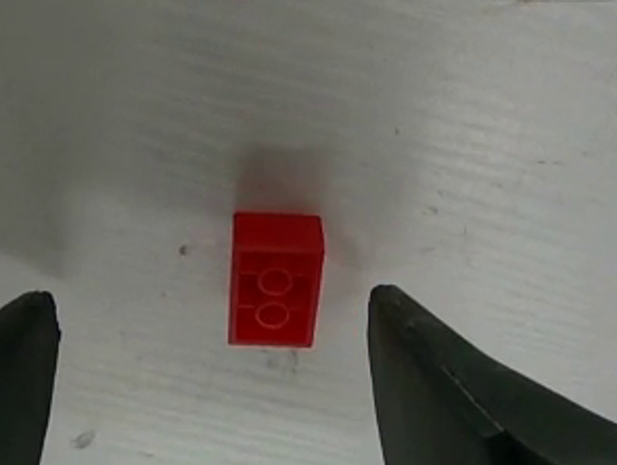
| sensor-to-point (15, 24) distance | 4.9 in |
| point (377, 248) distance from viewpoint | 6.2 in |
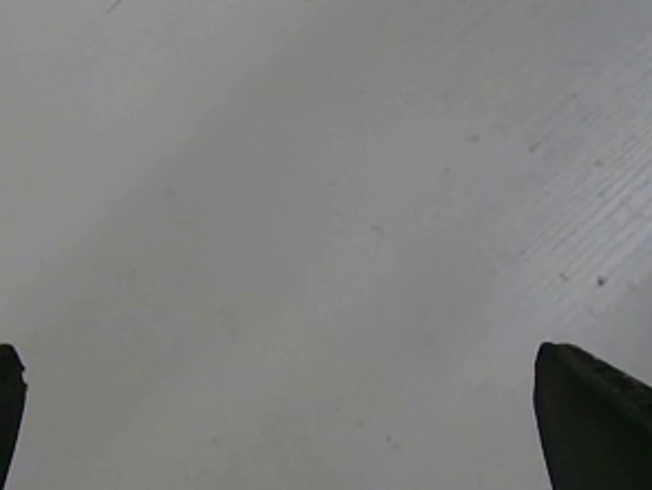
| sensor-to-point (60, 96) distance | 13.6 in |
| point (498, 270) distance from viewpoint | 10.9 in |
